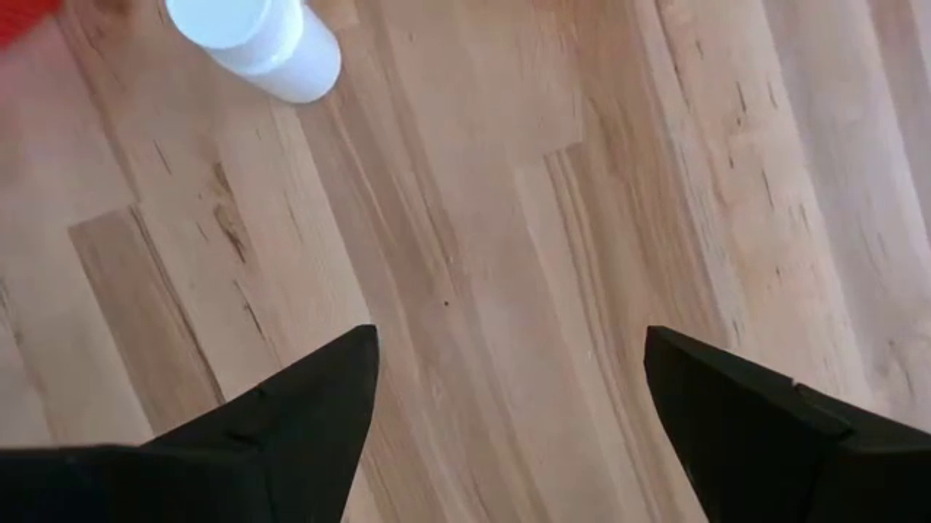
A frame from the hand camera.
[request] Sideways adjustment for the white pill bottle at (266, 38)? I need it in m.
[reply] left 0.082
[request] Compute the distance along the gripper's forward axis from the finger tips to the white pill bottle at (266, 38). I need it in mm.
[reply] 82
